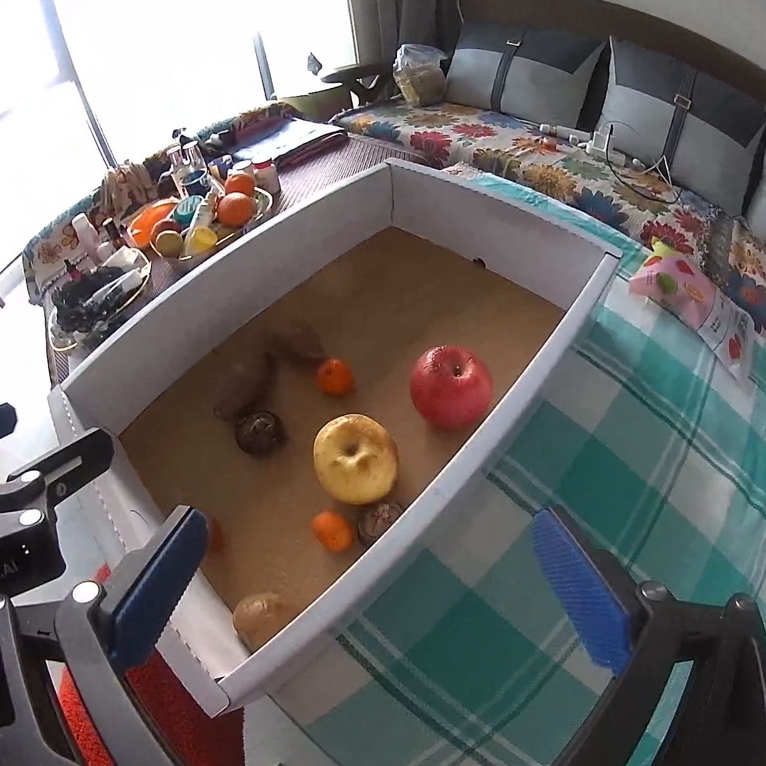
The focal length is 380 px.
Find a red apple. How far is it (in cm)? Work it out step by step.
Pixel: (449, 381)
Edge pixels: (409, 387), (492, 387)
Size in the image = 492 - 409 = 83 px
Real size ≈ 6.5 cm
Distance = focal length * real size / size in the image = 380 * 6.5 / 83 = 29.8 cm
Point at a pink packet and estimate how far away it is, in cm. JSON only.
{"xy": [671, 280], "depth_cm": 34.9}
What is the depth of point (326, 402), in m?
0.352
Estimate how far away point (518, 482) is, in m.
0.296
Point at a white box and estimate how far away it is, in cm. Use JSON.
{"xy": [529, 246], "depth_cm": 36.6}
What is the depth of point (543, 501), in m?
0.285
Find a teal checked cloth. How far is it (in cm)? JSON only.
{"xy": [467, 674], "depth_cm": 22.0}
